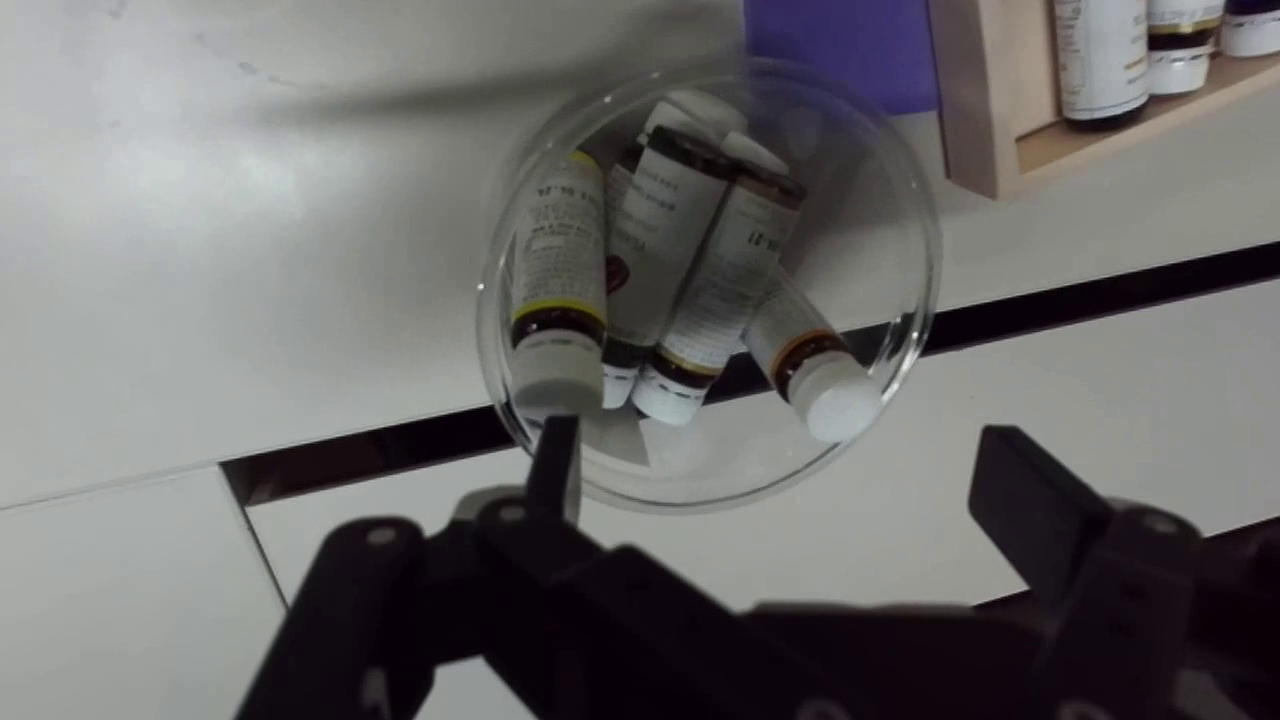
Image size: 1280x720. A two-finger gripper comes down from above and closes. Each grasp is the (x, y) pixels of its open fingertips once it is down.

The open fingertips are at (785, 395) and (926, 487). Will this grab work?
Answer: No

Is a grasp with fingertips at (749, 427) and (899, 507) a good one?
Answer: No

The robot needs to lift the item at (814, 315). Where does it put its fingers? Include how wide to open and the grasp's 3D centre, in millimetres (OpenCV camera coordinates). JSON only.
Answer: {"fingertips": [[717, 387], [869, 353]], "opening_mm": 48, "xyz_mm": [45, 2, 217]}

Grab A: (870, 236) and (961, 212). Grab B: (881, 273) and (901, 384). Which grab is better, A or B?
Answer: B

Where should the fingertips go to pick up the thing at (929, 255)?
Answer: [[864, 252], [975, 231]]

